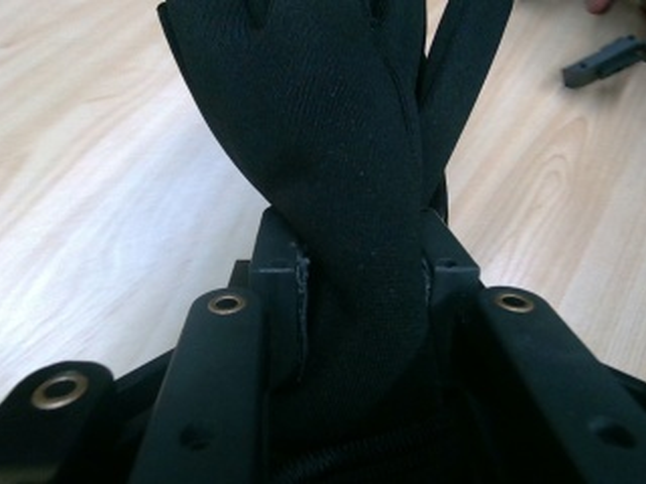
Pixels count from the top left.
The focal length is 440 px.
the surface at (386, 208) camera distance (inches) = 3.4
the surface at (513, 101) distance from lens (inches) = 11.2
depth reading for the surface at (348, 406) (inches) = 3.6
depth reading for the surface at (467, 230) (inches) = 9.6
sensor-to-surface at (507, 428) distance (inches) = 2.5
